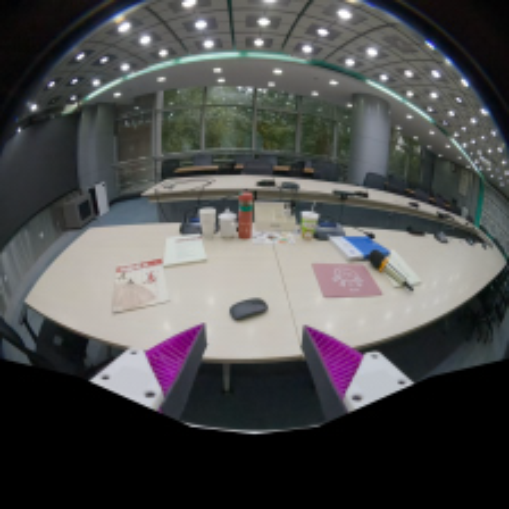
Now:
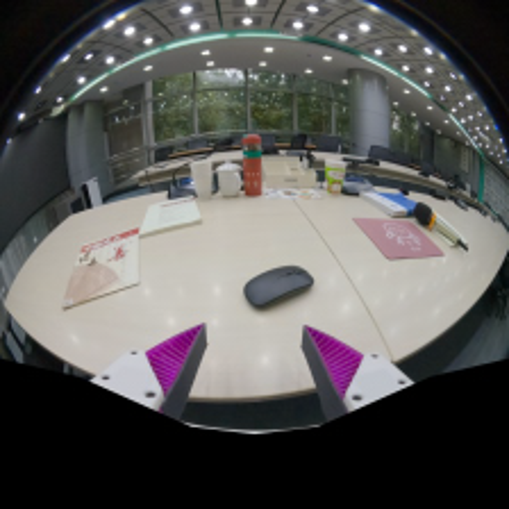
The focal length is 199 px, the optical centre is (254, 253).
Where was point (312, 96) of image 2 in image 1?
[317, 116]
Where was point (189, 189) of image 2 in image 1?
[197, 226]
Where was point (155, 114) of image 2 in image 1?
[164, 121]
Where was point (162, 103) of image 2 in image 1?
[172, 112]
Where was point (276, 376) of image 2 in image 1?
[240, 351]
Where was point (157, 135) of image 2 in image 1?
[165, 142]
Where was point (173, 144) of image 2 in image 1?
[180, 157]
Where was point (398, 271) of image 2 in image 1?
[328, 306]
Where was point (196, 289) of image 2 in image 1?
[204, 307]
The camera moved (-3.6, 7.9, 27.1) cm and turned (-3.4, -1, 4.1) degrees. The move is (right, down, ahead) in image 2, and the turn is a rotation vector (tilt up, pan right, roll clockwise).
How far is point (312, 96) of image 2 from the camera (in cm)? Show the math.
Same point in image 1: (317, 116)
Lens distortion: too large to triangulate
Depth ≈ 414.0 cm
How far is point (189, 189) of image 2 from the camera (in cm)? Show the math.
Same point in image 1: (197, 226)
Lens distortion: too large to triangulate
Depth ≈ 73.1 cm
